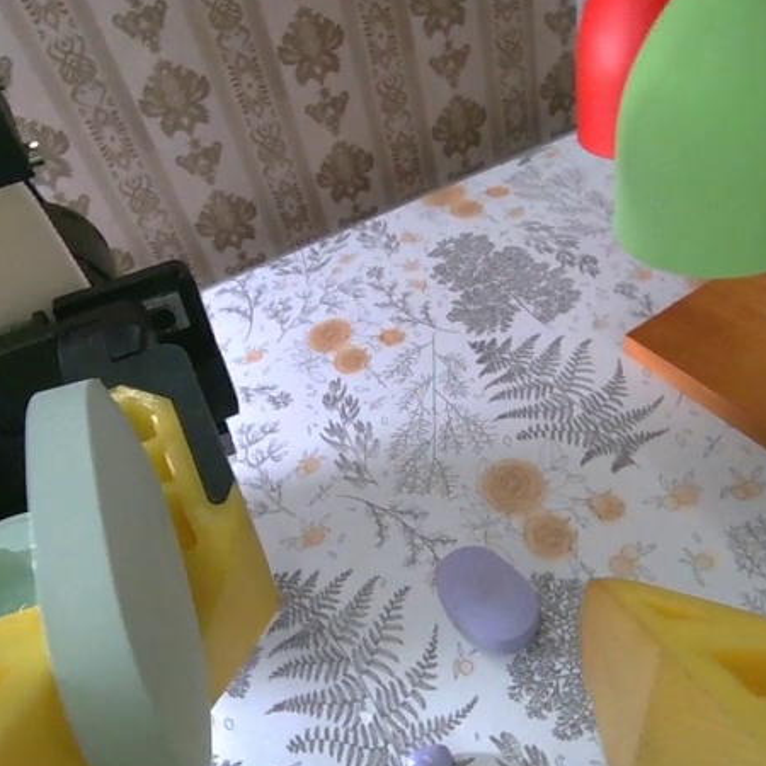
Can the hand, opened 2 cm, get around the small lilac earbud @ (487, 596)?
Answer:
nope
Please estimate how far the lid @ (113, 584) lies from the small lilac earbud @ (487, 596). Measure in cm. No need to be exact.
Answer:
31 cm
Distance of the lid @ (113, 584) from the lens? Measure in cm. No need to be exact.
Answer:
7 cm
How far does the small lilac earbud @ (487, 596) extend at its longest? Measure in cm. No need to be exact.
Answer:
6 cm
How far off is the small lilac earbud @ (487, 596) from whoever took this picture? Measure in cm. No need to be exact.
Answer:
35 cm
